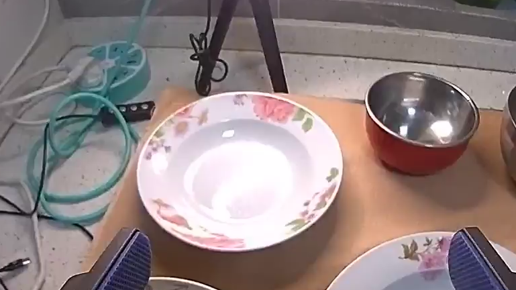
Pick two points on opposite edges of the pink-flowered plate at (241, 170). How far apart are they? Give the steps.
Physical size: about 17.6 cm
Opposite edges: (137, 171), (342, 171)
Size in the image = 342 - 137 = 205 px
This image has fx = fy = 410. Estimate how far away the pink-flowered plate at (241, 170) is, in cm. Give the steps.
Depth = focal length * physical size / size in the image = 410 * 17.6 / 205 = 35.2 cm
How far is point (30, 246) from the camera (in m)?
0.335
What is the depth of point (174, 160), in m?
0.362
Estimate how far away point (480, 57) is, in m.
0.558
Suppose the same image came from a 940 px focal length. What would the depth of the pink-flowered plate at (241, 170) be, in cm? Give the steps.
Depth = focal length * physical size / size in the image = 940 * 17.6 / 205 = 80.7 cm
